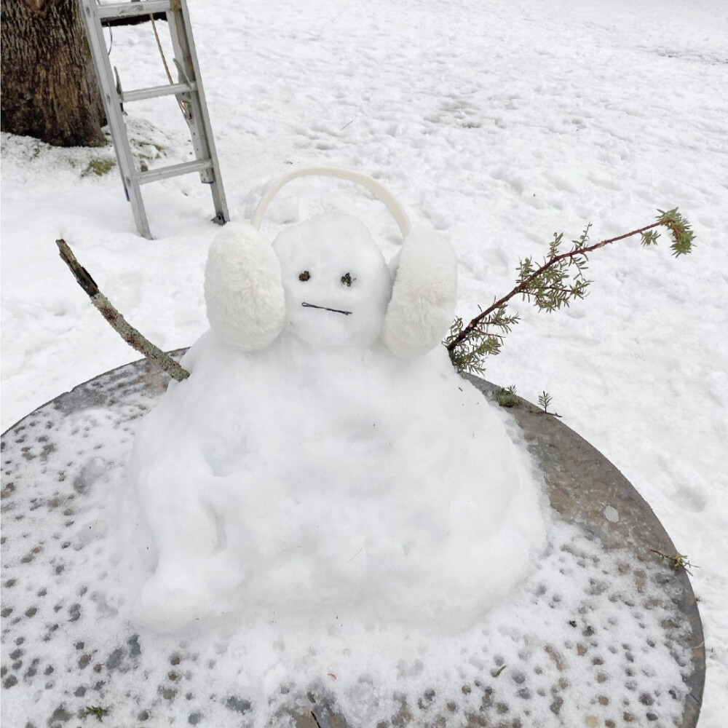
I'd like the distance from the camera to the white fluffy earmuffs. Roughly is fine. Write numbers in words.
nine hundred one millimetres

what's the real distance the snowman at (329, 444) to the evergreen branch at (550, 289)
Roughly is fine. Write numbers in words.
two hundred ninety-one millimetres

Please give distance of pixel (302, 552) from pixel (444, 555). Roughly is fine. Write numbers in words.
one hundred forty-one millimetres

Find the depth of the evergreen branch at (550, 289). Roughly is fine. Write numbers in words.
one thousand thirty-seven millimetres

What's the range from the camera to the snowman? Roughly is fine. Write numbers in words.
nine hundred forty-one millimetres

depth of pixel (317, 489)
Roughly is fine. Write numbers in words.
nine hundred forty-nine millimetres

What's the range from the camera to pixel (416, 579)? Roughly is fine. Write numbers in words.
nine hundred sixty-nine millimetres

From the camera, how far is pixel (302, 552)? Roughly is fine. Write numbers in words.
nine hundred fifty-three millimetres

